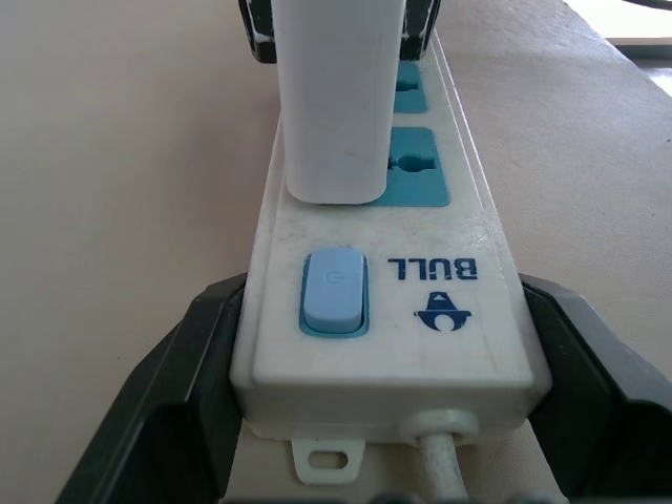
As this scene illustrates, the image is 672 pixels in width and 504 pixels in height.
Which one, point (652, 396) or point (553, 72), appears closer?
point (652, 396)

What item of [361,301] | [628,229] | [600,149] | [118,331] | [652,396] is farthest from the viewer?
[600,149]

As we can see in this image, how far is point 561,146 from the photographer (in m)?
0.173

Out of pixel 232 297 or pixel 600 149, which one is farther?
pixel 600 149

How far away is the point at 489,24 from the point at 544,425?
0.254 metres

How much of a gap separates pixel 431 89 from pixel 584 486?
0.387 ft

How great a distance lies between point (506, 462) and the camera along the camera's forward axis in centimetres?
9.3

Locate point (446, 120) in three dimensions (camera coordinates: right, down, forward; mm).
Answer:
(34, -41, 126)

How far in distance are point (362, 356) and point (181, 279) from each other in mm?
72

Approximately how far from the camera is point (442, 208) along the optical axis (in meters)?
0.099

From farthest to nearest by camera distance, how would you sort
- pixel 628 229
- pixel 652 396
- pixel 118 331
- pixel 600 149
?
pixel 600 149 → pixel 628 229 → pixel 118 331 → pixel 652 396

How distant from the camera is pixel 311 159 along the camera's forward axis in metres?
0.091

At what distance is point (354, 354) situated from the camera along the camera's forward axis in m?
0.075

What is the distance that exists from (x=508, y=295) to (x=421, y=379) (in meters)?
0.026

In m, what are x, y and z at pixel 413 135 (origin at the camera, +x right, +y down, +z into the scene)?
(0.022, -0.034, 0.120)

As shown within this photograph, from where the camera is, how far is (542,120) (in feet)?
0.609

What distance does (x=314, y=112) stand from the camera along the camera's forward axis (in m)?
0.082

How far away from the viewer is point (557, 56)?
0.228 meters

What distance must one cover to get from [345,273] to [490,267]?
0.102 feet

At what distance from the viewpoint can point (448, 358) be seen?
0.074m

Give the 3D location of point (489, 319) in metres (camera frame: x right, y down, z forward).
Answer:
(0.029, 0.013, 0.079)

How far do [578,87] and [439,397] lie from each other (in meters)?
0.200

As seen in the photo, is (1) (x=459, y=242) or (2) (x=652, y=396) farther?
(1) (x=459, y=242)
